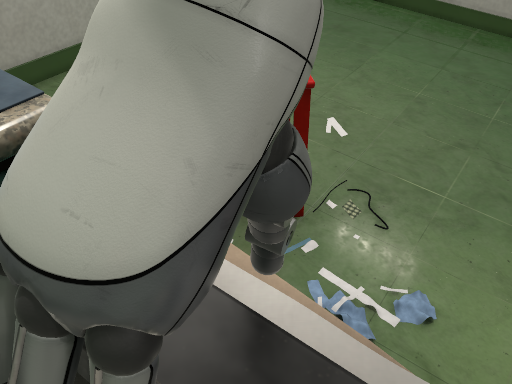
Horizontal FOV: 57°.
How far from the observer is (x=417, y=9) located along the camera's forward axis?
3.027 metres

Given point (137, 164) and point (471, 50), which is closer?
point (137, 164)

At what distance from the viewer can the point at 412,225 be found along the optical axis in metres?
1.498

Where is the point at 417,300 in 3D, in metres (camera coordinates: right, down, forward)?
(0.432, 0.290, 1.259)

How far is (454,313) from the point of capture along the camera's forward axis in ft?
4.096

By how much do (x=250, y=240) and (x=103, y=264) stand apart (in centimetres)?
11.1

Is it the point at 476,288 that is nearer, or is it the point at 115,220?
the point at 115,220

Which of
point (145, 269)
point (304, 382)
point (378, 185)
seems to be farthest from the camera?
point (378, 185)

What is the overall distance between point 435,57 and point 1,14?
2057 millimetres

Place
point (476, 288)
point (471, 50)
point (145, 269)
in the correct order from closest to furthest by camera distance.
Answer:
point (145, 269) → point (476, 288) → point (471, 50)

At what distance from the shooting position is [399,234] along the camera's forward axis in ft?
4.801

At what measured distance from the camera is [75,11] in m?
2.049

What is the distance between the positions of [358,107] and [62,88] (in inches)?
79.43

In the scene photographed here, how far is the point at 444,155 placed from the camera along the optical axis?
1.811 m

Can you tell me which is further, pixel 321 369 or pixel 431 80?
pixel 431 80

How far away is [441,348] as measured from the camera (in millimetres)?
1165

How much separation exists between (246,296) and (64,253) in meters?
0.169

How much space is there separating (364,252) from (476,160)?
72.4 centimetres

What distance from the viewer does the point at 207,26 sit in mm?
112

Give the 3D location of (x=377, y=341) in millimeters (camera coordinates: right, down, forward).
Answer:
(302, 371, 1168)

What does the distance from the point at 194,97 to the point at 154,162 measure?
18 millimetres

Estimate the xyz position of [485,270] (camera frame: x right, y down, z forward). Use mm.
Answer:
(669, 229, 1372)

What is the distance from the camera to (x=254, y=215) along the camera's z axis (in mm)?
145
